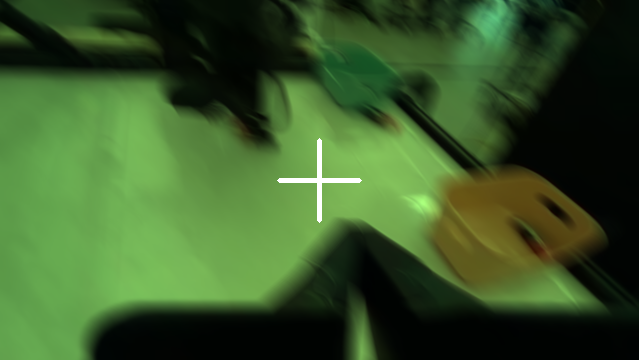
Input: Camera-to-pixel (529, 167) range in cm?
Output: roughly 139.6 centimetres
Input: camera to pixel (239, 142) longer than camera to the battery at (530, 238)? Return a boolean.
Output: true
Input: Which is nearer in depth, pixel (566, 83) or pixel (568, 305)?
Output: pixel (568, 305)
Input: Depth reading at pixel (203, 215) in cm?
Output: roughly 31.6 centimetres
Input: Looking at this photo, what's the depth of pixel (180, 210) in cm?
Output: roughly 31.5 centimetres
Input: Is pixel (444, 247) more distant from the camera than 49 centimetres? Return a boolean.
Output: false
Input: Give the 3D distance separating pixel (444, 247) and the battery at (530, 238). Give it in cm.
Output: roughly 11.3 centimetres
